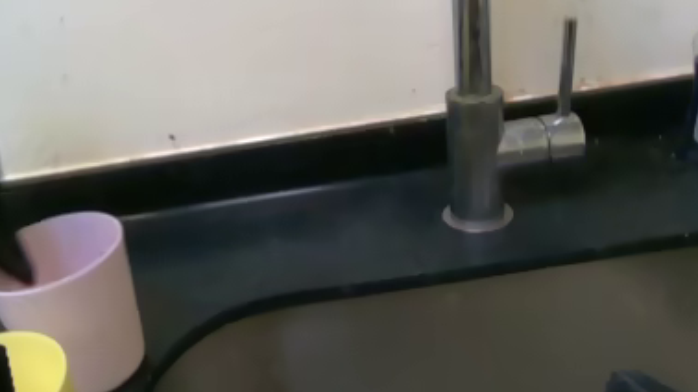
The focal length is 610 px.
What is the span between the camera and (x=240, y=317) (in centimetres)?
38.7

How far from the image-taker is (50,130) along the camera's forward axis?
478 mm

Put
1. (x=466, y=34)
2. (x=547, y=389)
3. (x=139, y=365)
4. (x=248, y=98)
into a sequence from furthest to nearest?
(x=248, y=98)
(x=547, y=389)
(x=466, y=34)
(x=139, y=365)

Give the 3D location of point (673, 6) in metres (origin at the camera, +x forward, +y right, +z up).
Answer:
(0.512, 0.266, 0.156)

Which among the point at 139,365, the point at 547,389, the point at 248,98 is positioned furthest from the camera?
the point at 248,98

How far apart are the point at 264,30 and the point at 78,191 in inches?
8.09

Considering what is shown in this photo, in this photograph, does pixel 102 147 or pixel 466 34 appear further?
pixel 102 147

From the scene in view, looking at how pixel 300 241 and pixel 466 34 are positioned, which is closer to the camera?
pixel 466 34

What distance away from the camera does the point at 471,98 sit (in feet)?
1.31

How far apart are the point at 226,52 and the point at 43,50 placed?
0.14 meters

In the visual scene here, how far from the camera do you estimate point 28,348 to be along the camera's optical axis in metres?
0.24

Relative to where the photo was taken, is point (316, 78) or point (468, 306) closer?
point (468, 306)

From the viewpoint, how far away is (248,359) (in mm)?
393

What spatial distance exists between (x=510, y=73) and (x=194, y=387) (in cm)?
35.3

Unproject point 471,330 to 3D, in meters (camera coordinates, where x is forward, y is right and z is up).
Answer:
(0.418, 0.082, -0.090)

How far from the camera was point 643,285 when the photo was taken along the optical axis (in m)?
0.42

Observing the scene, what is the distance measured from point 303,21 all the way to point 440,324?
0.25m

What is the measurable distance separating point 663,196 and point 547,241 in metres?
0.10

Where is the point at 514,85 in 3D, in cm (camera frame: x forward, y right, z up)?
(52.3, 13.9, 9.4)

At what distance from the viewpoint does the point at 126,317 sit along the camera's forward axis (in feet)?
1.06

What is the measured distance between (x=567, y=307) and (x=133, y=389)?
0.923ft

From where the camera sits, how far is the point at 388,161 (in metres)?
0.51

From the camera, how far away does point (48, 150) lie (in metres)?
0.48
